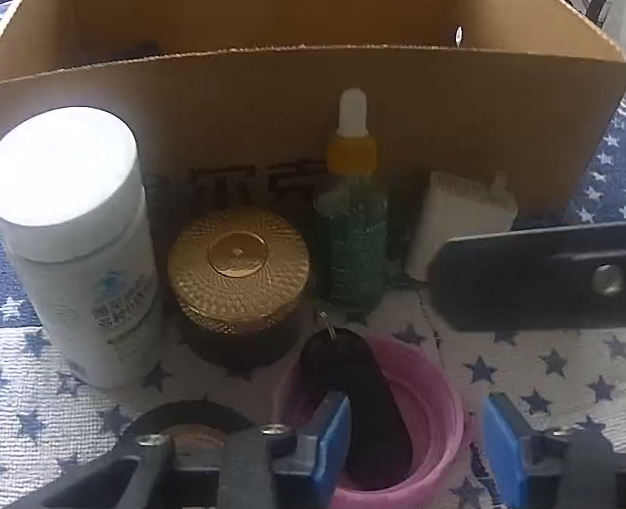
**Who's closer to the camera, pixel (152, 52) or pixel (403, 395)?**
pixel (403, 395)

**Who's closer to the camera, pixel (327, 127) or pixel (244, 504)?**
pixel (244, 504)

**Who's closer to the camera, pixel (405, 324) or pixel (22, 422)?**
pixel (22, 422)

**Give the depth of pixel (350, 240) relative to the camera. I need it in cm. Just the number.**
23.7

